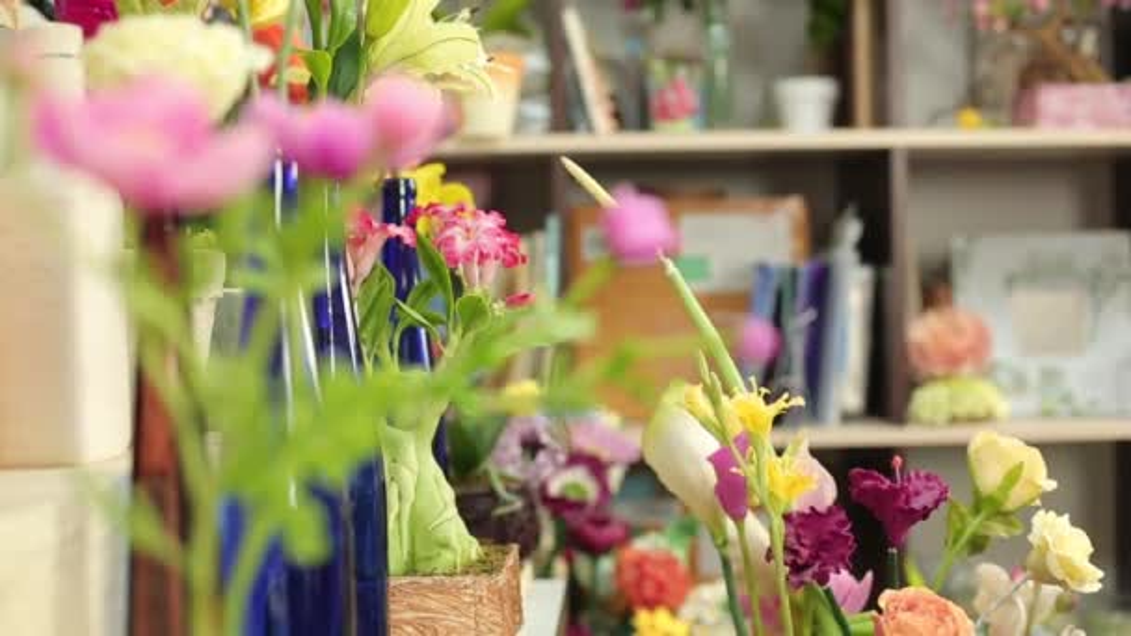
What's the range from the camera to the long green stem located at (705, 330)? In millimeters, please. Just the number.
1420
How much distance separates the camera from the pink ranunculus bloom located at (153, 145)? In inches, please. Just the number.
31.5
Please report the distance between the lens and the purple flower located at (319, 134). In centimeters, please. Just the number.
83.6
